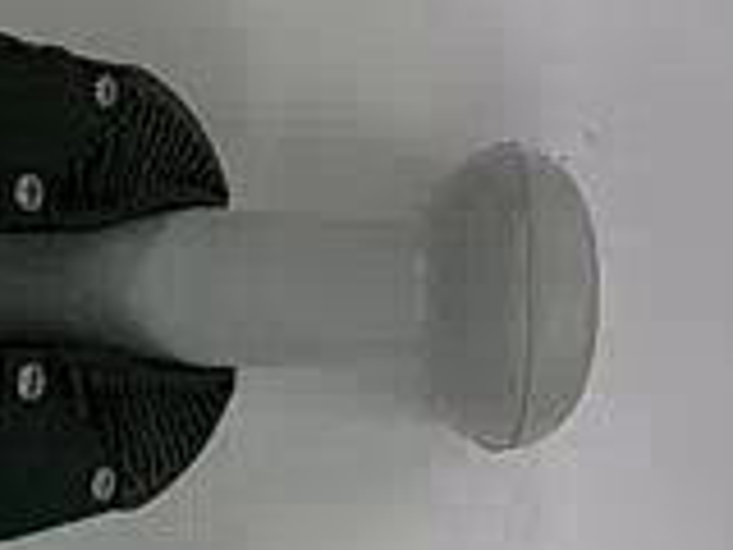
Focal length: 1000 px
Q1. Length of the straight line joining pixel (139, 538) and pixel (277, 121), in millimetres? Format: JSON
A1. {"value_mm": 100}

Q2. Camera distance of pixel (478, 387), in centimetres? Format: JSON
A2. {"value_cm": 18.3}

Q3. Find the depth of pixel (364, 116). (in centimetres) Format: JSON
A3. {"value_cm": 25.7}

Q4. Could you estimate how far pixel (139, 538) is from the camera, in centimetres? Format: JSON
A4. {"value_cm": 22.7}

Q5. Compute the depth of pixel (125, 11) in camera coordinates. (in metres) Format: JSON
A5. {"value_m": 0.232}

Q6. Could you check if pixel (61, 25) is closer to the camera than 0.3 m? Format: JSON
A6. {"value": true}

